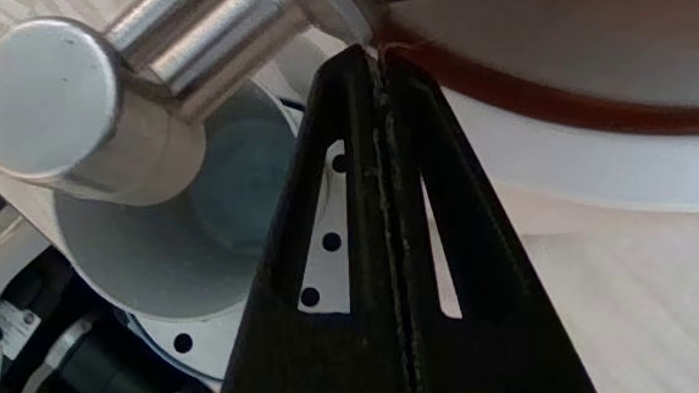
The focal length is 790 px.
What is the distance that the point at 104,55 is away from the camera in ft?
0.366

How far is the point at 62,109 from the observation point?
110 millimetres

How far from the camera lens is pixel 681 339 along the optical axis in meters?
0.345

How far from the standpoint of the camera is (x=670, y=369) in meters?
0.345

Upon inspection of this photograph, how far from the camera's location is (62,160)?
0.110m

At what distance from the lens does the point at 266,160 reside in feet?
1.047

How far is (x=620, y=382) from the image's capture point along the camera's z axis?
0.347 metres
